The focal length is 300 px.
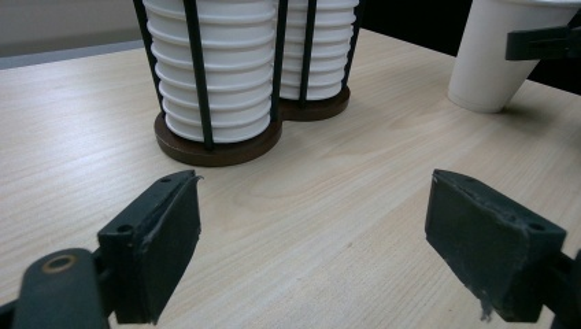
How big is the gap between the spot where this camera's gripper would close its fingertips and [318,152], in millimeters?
137

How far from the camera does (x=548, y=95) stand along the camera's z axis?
36.7cm

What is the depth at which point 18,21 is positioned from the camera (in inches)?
44.99

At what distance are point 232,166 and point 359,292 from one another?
0.13 m

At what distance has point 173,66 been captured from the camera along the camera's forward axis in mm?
194

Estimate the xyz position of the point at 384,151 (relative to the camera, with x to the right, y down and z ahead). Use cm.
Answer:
(8.0, -1.1, 25.5)

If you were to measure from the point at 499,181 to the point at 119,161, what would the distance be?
29.6cm

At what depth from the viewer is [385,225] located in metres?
0.19

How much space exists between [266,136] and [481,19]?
0.767 ft

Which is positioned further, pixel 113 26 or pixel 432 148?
pixel 113 26

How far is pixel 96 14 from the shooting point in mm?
1291

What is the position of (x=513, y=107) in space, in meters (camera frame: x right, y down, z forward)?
(0.253, -0.065, 0.336)

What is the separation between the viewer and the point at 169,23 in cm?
17.8

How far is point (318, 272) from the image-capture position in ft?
0.53

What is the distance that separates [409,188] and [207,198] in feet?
0.48

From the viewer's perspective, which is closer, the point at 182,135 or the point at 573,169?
the point at 182,135

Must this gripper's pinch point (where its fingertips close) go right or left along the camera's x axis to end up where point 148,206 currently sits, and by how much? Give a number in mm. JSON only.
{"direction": "left", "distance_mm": 45}

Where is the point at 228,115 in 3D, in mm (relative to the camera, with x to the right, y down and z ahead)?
(-44, -35, 211)

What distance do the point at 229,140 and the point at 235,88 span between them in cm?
4.1

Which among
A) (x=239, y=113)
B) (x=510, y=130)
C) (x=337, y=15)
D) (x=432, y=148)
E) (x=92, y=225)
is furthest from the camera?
(x=510, y=130)

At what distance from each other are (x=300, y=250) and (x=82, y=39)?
1.58m

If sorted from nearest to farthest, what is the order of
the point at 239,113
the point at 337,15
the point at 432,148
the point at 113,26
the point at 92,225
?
1. the point at 92,225
2. the point at 239,113
3. the point at 337,15
4. the point at 432,148
5. the point at 113,26

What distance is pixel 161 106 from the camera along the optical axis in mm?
246

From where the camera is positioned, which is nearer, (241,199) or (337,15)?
(241,199)

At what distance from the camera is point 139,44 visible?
57.95 inches

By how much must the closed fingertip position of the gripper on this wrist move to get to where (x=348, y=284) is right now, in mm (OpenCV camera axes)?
(21, 56, 44)

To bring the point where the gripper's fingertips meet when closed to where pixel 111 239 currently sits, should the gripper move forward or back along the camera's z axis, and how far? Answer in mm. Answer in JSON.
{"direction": "back", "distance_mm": 51}
